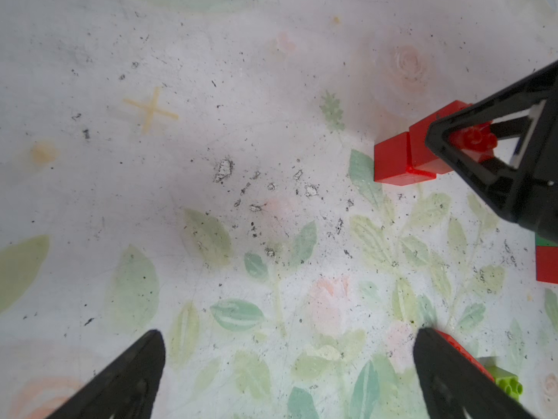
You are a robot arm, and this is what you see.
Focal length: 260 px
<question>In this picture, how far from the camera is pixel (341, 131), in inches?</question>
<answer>8.7 inches</answer>
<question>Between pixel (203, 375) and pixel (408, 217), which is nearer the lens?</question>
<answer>Pixel (203, 375)</answer>
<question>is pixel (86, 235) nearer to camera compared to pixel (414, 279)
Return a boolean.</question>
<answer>True</answer>
